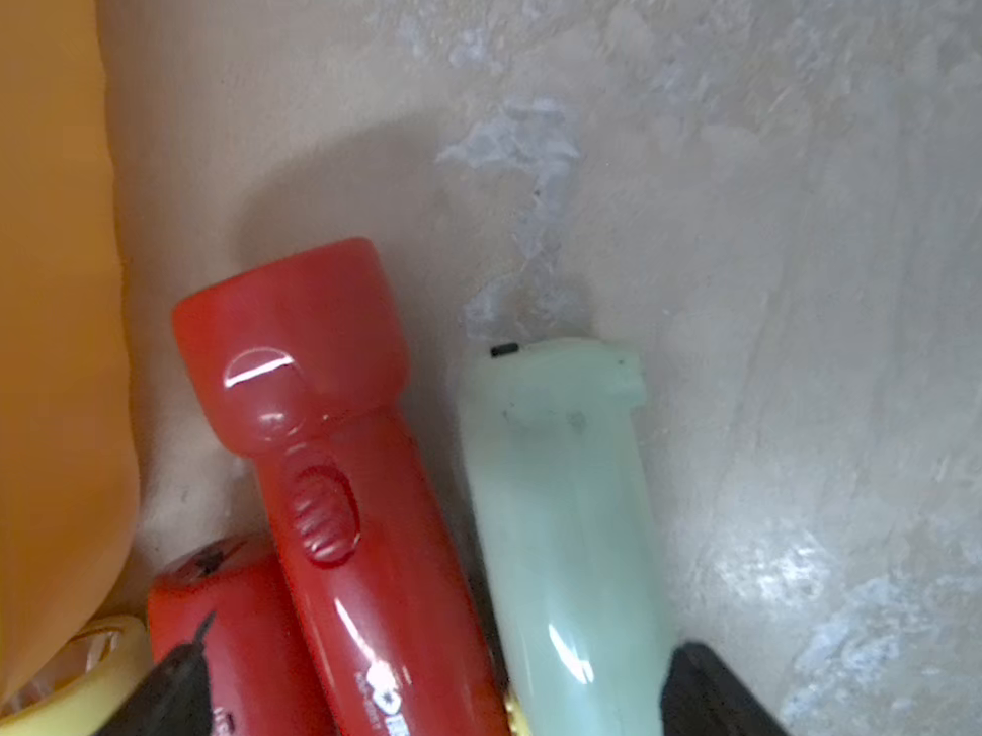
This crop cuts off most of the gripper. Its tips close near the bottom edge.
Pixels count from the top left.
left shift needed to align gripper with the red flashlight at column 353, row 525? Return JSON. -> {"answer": true}
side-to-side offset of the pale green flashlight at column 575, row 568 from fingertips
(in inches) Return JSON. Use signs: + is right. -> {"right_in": 1.0}
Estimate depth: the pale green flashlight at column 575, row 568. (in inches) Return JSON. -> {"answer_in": 5.3}
